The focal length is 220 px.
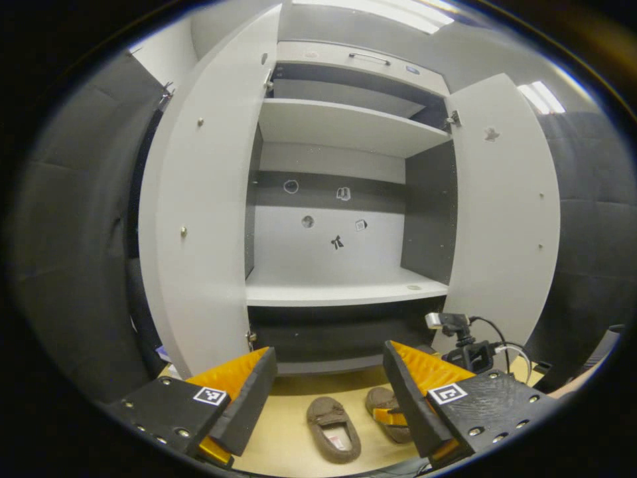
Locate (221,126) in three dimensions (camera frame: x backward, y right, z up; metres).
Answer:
(-0.170, -0.099, 0.129)

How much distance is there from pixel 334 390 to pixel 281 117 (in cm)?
77.7

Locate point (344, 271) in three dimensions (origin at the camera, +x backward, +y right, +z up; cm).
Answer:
(-60.2, 7.6, -10.8)

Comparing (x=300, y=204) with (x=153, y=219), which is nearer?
(x=153, y=219)

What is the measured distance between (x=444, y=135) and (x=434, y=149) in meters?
0.07

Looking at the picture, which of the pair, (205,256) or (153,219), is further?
(205,256)

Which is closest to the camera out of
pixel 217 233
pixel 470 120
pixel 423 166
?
pixel 217 233

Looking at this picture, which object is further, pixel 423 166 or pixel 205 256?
pixel 423 166

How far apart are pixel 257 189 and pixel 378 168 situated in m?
0.37

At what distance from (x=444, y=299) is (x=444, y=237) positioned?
0.18 metres

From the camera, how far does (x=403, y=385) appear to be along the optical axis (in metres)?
0.08

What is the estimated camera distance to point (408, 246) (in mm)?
619

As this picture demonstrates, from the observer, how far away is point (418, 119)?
551mm

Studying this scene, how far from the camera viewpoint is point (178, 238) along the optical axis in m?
0.12

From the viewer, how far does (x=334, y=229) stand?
60.2cm

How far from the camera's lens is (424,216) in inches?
22.12

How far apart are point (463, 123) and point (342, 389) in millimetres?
837

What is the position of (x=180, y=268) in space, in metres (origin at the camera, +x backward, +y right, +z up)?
(-0.128, -0.099, -0.023)

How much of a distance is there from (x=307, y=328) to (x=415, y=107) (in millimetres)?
833

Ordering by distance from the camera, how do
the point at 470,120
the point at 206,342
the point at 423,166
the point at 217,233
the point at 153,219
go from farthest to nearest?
the point at 423,166
the point at 470,120
the point at 217,233
the point at 206,342
the point at 153,219

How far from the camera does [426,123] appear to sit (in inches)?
20.39

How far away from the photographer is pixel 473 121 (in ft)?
1.09

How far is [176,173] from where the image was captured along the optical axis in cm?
11.0
